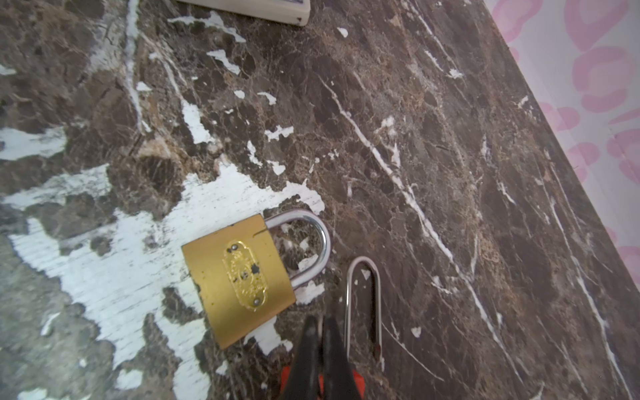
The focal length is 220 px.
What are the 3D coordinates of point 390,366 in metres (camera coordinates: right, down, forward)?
(0.045, 0.098, 0.141)

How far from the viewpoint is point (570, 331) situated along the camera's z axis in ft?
0.722

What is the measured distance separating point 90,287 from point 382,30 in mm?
279

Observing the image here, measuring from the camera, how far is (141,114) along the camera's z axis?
0.398 feet

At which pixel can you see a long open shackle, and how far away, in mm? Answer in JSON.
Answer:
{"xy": [363, 297], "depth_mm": 145}

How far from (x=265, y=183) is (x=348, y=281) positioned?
7.5cm

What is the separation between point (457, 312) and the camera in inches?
6.77

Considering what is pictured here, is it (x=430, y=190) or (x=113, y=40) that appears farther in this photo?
(x=430, y=190)

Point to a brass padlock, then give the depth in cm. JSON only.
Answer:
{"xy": [238, 277], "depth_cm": 10.5}

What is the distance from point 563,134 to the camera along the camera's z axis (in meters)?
0.325

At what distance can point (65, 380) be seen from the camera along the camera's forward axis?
89mm

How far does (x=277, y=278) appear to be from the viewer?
11.2cm

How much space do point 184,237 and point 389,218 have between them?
13.3 cm

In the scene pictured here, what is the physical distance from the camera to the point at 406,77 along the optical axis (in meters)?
0.216

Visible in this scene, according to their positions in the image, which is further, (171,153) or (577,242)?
(577,242)

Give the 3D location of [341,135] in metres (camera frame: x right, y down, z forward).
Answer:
(0.018, -0.046, 0.170)

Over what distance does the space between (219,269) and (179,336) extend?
36 millimetres

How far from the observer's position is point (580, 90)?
12.13 inches
